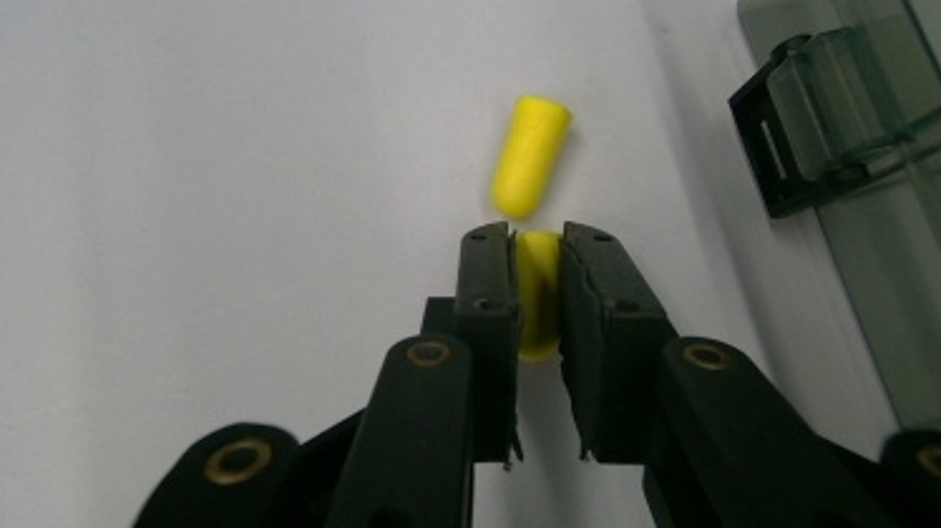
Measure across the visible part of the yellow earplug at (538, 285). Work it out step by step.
Real span ≈ 2.1 cm
Opposite edges: (538, 232), (538, 360)
Span in the image = 360 − 232 = 128 px
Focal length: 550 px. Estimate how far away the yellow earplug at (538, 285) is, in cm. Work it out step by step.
Distance = focal length × real span ÷ span in the image = 550 × 2.1 ÷ 128 = 9.0 cm
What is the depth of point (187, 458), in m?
0.055
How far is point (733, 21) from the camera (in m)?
0.126
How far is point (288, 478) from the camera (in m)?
0.054
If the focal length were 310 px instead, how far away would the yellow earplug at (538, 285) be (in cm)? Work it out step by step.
Distance = focal length × real span ÷ span in the image = 310 × 2.1 ÷ 128 = 5.1 cm
